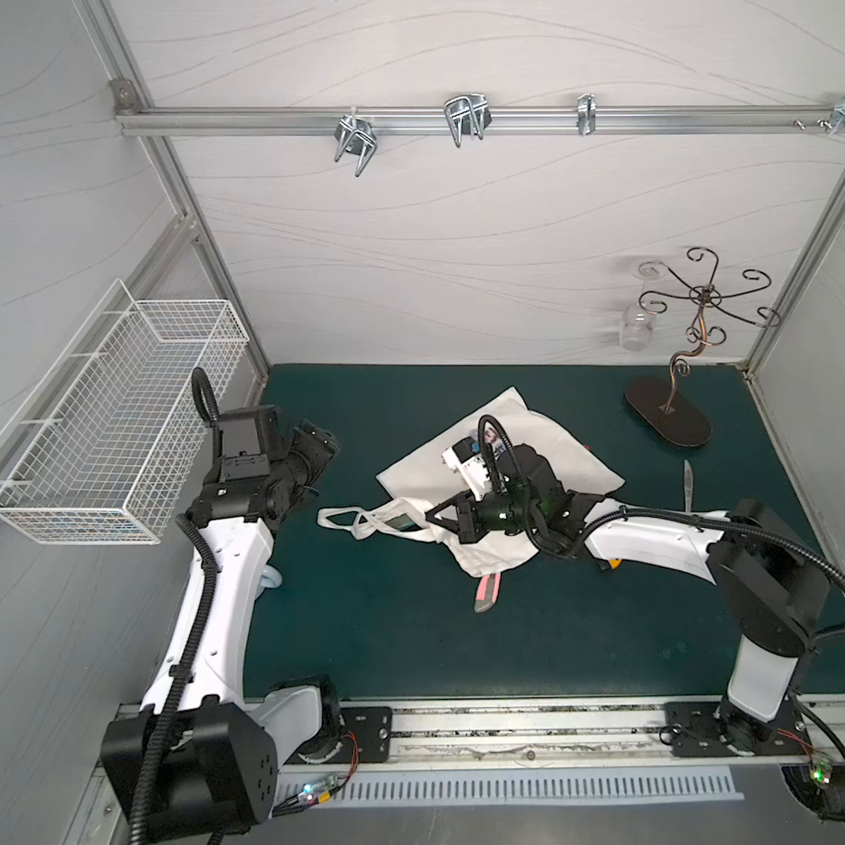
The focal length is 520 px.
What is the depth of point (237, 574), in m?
0.47
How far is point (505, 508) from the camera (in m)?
0.73
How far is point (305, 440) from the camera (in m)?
0.72
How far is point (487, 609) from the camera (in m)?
0.86
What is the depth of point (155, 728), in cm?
37.1
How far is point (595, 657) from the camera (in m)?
0.83
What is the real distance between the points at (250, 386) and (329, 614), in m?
0.62
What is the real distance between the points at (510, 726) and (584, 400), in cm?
66.6
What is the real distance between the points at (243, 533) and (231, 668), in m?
0.13
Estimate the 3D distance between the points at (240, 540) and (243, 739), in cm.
17.6
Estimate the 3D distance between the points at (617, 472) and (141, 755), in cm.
83.4
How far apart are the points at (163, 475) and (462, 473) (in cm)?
37.8
